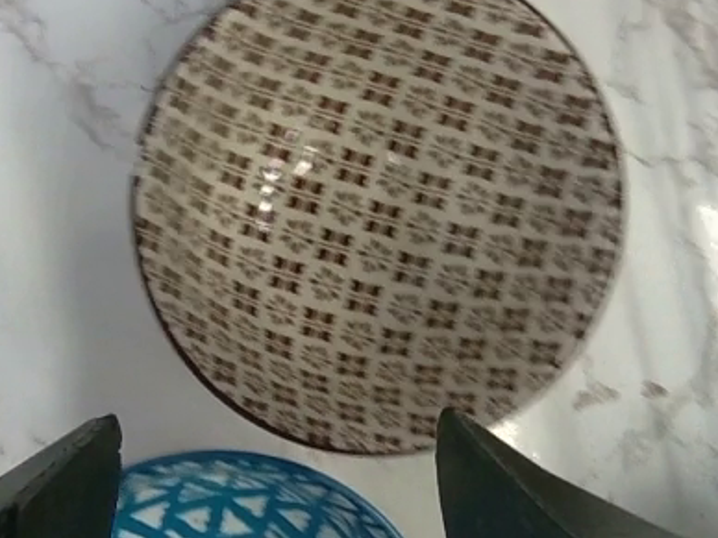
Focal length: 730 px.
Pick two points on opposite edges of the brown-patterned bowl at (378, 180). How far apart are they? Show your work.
Actual span ~ 11.5 cm
Opposite edges: (149, 290), (605, 110)
Span in the image = sqrt((605 - 149)**2 + (290 - 110)**2) = 490 px
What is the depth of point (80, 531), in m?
0.120
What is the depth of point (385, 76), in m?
0.200
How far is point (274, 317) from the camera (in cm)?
21.0
